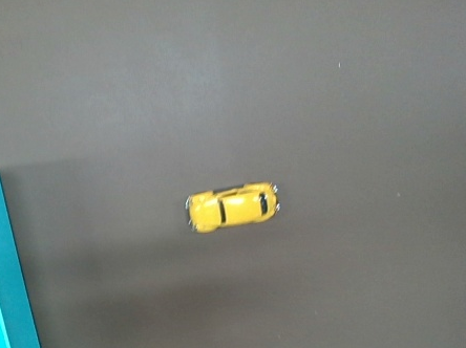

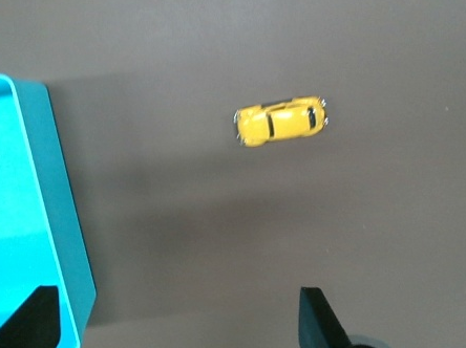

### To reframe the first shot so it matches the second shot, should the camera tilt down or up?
Down.

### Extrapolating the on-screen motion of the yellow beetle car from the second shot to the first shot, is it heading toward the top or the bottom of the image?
The bottom.

